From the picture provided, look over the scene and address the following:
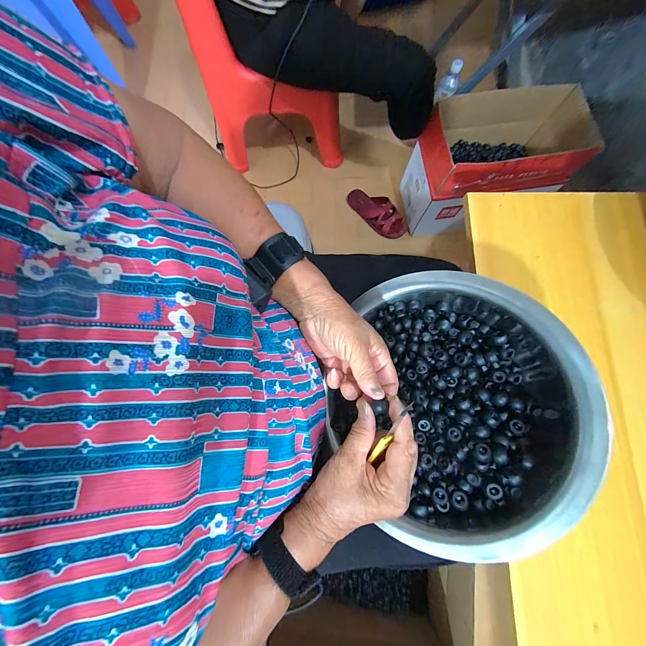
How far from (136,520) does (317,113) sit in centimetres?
98.0

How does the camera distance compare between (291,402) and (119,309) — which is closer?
(119,309)

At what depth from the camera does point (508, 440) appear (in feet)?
0.949

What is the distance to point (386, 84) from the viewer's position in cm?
68.7

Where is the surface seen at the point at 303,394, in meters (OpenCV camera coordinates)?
(-0.019, 0.071, 0.269)

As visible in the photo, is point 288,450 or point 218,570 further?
point 288,450

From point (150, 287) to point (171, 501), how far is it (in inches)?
4.56

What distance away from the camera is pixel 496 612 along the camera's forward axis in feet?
2.281

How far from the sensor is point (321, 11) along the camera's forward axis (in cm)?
58.5

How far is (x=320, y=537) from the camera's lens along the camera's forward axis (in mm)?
235

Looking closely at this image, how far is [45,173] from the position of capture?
0.135 meters

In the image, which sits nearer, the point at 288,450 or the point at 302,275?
the point at 288,450

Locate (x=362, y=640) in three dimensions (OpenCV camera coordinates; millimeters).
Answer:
(82, 657, 561)

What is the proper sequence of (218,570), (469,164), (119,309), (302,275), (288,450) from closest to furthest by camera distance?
(119,309)
(218,570)
(288,450)
(302,275)
(469,164)

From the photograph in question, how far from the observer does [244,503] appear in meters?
0.185

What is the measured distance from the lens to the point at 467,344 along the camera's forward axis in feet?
1.101

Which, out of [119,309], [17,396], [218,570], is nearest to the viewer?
[17,396]

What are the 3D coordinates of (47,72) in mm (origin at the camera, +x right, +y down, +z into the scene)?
(-154, -140, 152)

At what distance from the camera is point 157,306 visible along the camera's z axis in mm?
154

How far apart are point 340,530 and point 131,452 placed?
0.624 feet

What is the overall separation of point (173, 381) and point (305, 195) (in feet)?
3.163

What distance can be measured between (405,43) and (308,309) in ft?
2.325

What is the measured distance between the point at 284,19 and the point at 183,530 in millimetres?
905
